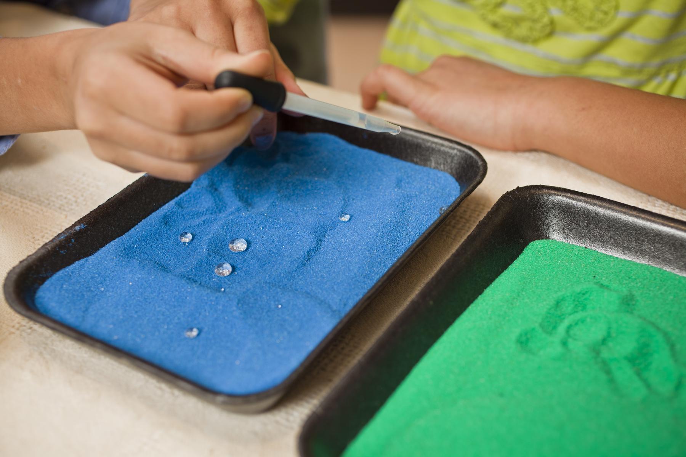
Relative to the camera, the eyedropper sits at a depth of 32.9 cm.
From the camera's viewpoint, the closer of the spot at (419, 321) and the clear plastic pipette tube is the spot at (419, 321).
The depth of the spot at (504, 288) is 32.8 cm.
